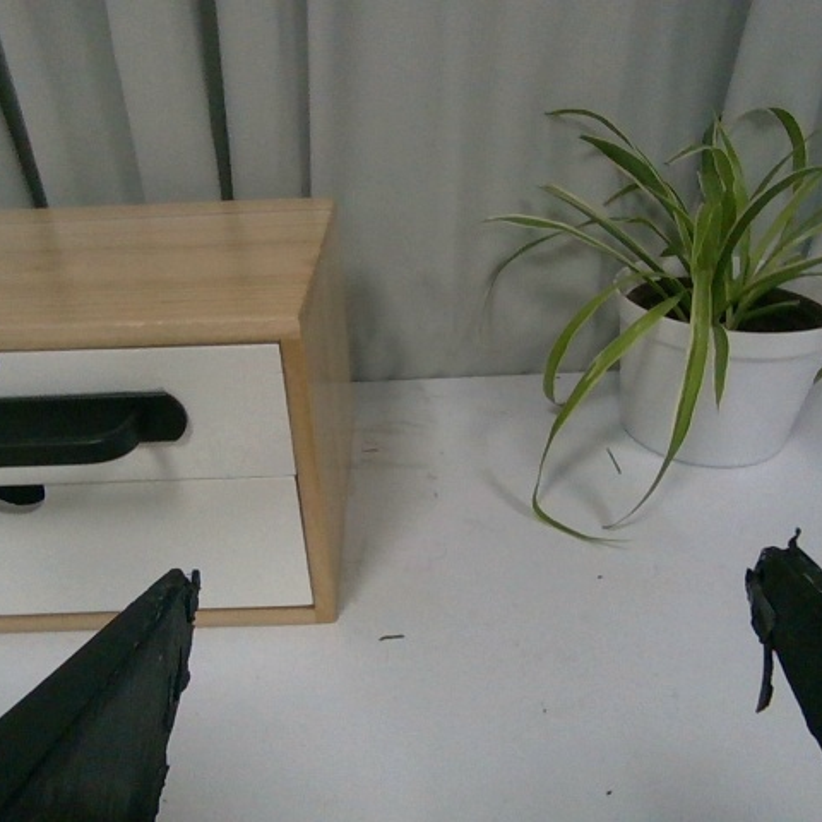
- Is the gripper currently to the right of the handle, so that it must move left?
[1] Yes
[2] No
- [1]
